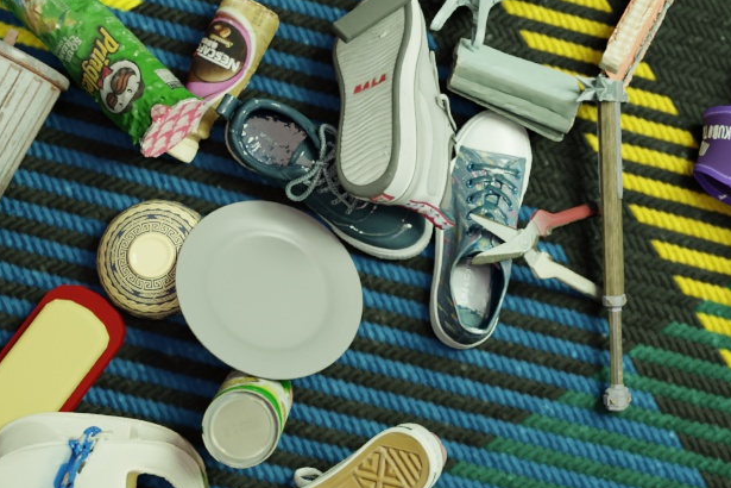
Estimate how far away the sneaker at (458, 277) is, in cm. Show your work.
Edges: (498, 114), (453, 348)
Real size across the line of sight ≈ 22.7 cm
Size in pixels = √((498 - 453)² + (348 - 114)²) = 238 px
Focal length ≈ 1090 px
Depth = focal length × real size / size in pixels = 1090 × 22.7 / 238 = 104.0 cm
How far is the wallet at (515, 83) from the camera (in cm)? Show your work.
Edges: (452, 68), (577, 112)
Real size across the line of sight ≈ 12.9 cm
Size in pixels = √((577 - 452)² + (112 - 68)²) = 133 px
Depth = focal length × real size / size in pixels = 1090 × 12.9 / 133 = 105.7 cm
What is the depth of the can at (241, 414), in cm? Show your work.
Edges: (239, 372), (239, 468)
Real size across the line of sight ≈ 8.5 cm
Size in pixels = 468 - 372 = 96 px
Depth = focal length × real size / size in pixels = 1090 × 8.5 / 96 = 96.5 cm
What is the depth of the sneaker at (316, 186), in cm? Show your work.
Edges: (223, 98), (425, 249)
Real size across the line of sight ≈ 23.8 cm
Size in pixels = √((425 - 223)² + (249 - 98)²) = 252 px
Depth = focal length × real size / size in pixels = 1090 × 23.8 / 252 = 102.9 cm
